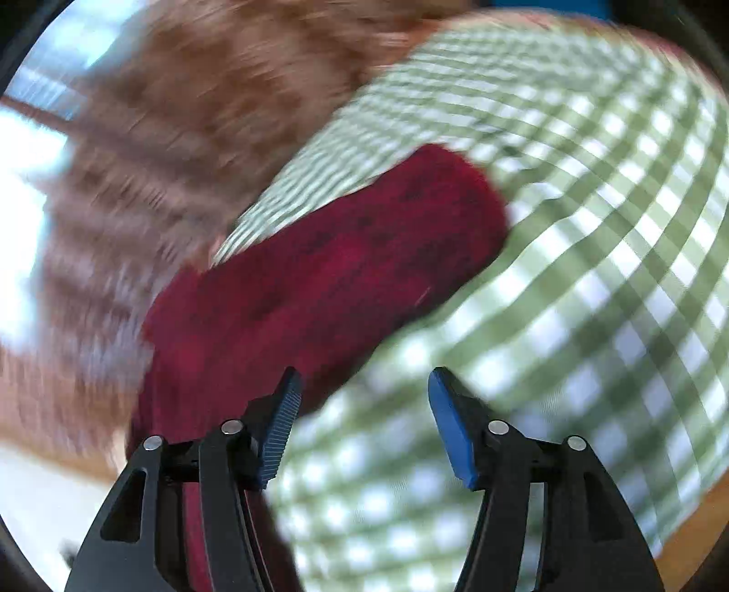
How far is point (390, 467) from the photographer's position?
12.3 centimetres

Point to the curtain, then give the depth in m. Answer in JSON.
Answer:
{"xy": [160, 160], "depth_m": 0.280}

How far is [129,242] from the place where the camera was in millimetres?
392

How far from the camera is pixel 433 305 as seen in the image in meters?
0.142

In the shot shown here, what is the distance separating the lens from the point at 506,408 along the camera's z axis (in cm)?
10.2

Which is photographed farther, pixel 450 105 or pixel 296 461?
pixel 450 105

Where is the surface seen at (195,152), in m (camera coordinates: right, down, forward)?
(-0.243, -0.219, 0.307)

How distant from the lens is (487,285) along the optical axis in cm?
12.8

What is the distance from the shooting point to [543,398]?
0.095 m

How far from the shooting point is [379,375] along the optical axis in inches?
5.73

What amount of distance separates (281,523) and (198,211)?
45.9 centimetres

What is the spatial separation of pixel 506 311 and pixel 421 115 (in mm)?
224

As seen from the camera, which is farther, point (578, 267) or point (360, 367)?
point (360, 367)

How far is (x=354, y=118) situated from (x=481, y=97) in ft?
0.622

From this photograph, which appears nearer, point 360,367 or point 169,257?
point 360,367

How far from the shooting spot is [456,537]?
9.0cm

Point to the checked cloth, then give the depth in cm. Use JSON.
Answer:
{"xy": [592, 228], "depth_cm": 10.0}

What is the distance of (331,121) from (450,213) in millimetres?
322

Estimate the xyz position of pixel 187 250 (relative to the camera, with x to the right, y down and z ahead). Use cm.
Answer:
(-35.2, -10.7, 47.1)
